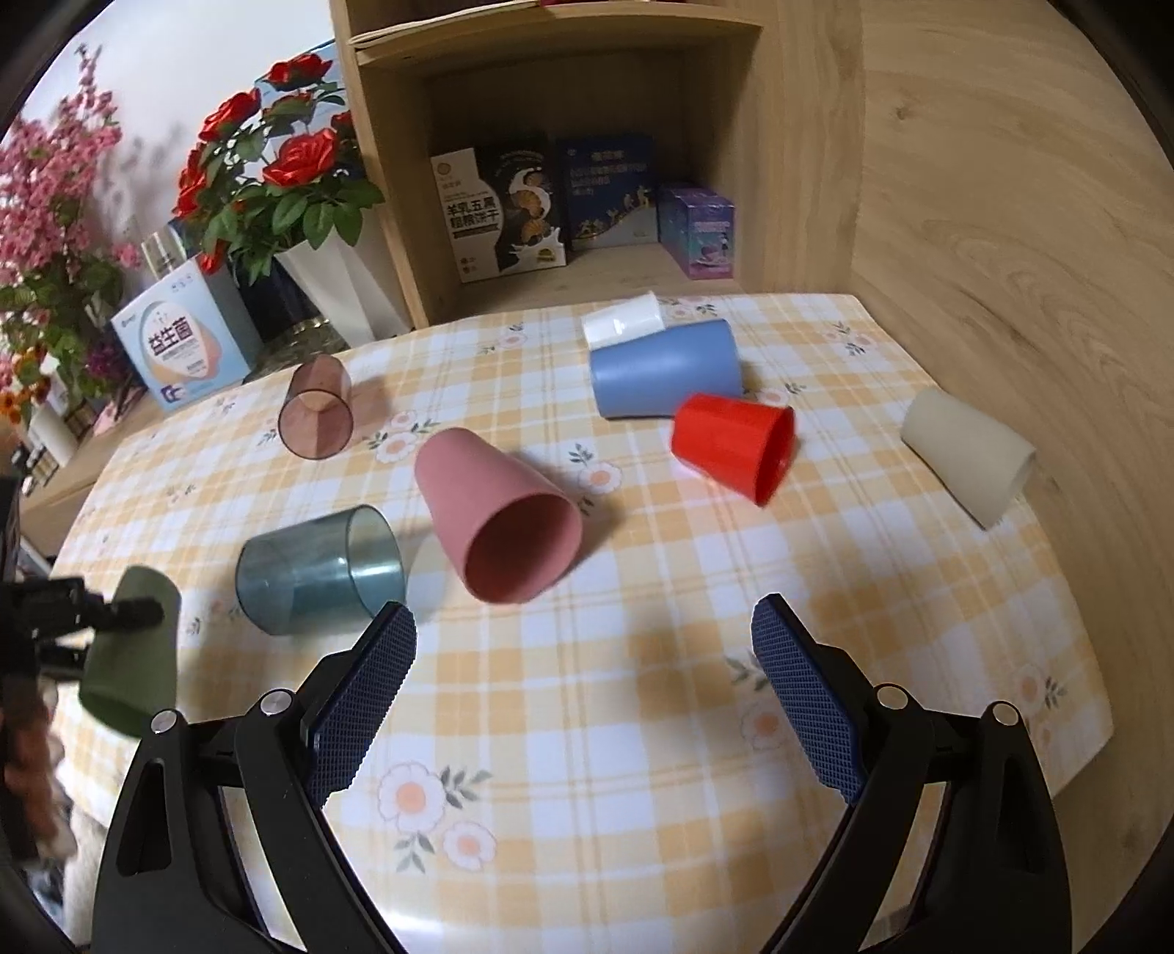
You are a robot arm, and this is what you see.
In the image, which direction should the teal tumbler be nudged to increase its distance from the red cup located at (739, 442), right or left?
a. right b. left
b
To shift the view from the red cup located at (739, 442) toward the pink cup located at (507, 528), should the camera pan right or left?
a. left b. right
a
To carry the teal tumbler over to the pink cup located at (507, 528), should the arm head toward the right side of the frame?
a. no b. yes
b
